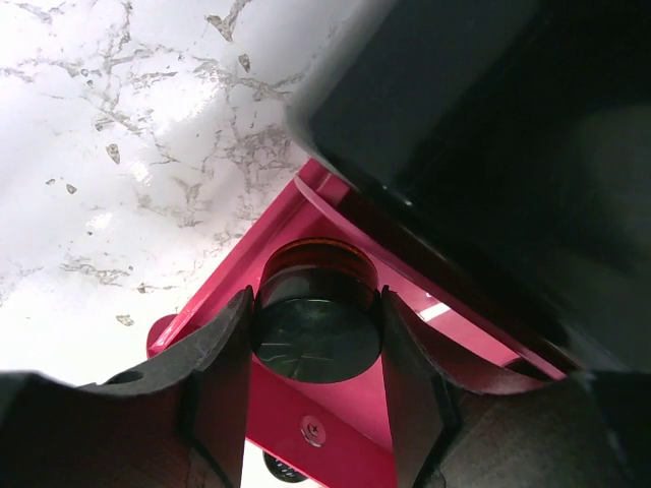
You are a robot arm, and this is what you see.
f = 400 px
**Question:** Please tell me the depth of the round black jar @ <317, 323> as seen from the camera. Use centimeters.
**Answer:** About 12.7 cm.

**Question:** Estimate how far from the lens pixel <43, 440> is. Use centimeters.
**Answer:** It's about 3.9 cm away.

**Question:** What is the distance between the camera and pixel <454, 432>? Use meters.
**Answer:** Approximately 0.064 m.

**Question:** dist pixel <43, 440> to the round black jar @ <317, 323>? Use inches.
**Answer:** ~3.6 in

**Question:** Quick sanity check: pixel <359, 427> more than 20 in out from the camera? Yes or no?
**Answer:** no

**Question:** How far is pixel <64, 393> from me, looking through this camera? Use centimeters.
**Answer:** Approximately 4.1 cm.

